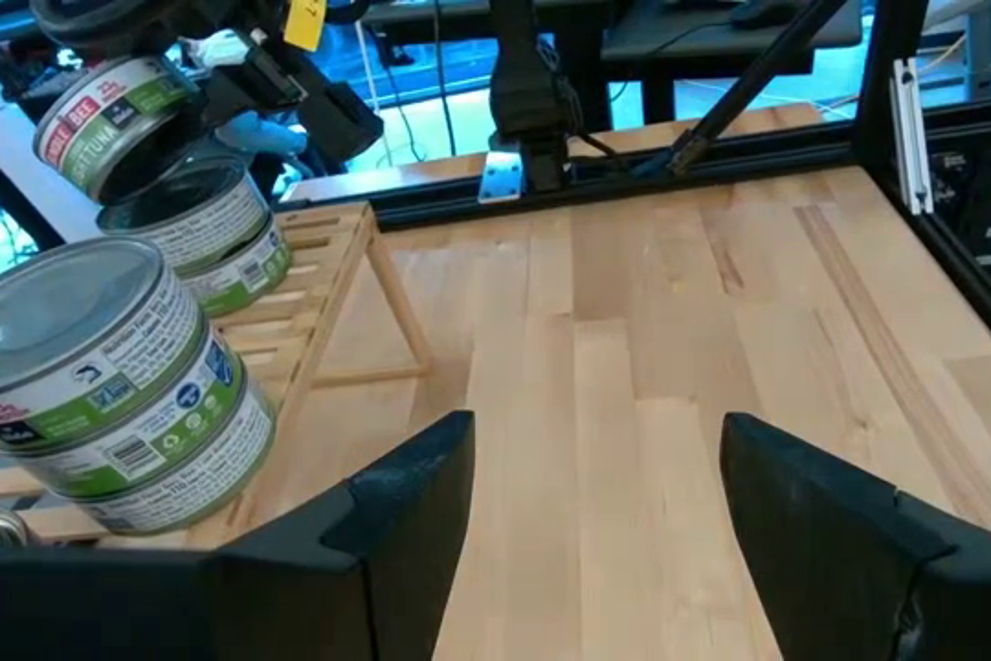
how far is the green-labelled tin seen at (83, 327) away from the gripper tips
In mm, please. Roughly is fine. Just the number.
186
